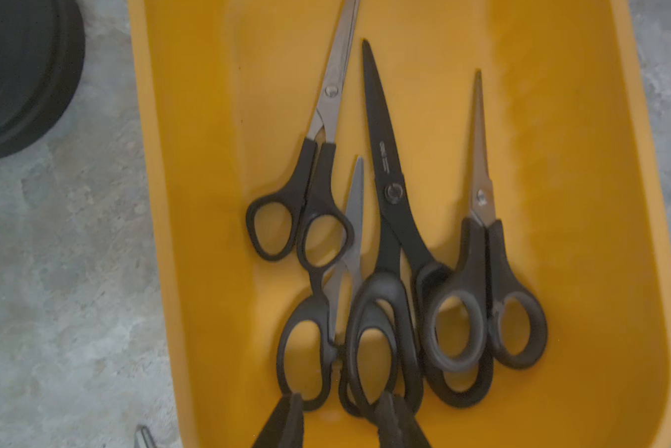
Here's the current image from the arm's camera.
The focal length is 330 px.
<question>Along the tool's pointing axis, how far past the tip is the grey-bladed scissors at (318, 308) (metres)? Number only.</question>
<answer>0.060</answer>
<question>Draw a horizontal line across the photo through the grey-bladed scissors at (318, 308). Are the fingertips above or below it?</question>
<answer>below</answer>
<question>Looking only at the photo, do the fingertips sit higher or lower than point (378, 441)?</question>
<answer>higher</answer>
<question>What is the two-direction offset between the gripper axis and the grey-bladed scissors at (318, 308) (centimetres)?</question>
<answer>left 1.4; down 2.4</answer>
